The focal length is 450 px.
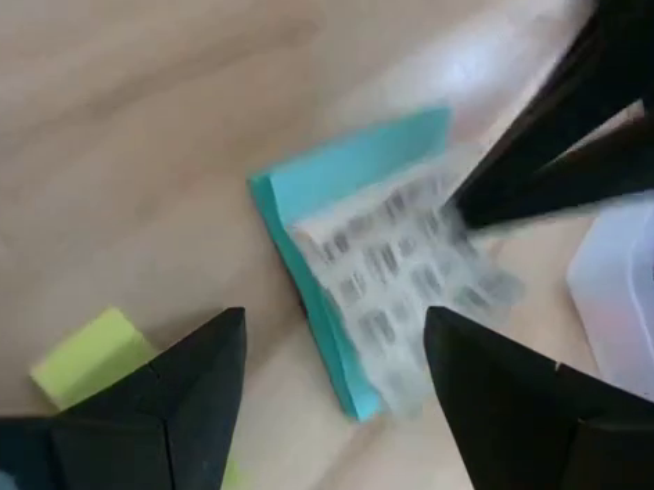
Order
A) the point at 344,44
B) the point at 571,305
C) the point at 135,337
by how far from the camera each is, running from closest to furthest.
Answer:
1. the point at 135,337
2. the point at 344,44
3. the point at 571,305

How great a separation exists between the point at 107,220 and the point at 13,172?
0.063 ft

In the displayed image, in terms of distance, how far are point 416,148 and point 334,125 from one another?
35mm

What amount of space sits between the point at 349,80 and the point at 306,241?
2.38 inches

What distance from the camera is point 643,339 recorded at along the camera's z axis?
0.23 metres

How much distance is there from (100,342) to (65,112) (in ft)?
0.16

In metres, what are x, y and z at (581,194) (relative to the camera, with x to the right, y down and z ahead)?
(0.063, -0.013, 0.116)

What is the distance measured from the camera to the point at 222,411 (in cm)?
8.2

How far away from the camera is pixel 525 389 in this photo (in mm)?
70

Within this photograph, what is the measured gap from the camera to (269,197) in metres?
0.12

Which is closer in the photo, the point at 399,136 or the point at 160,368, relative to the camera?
the point at 160,368

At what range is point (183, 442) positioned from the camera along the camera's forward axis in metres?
0.06

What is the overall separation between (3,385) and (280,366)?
6.3 centimetres

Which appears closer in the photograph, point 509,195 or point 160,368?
point 160,368

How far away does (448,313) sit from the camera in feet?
0.34

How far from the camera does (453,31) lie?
200 millimetres

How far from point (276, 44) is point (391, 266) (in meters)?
0.07

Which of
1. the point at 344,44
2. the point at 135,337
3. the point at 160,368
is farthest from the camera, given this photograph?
the point at 344,44

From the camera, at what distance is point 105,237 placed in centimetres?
9.1

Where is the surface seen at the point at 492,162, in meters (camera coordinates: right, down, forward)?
(0.043, -0.022, 0.122)

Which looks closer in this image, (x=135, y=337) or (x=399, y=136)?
(x=135, y=337)

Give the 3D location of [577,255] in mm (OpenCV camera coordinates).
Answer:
(133, 6, 250)

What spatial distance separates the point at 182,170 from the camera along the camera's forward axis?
0.10m
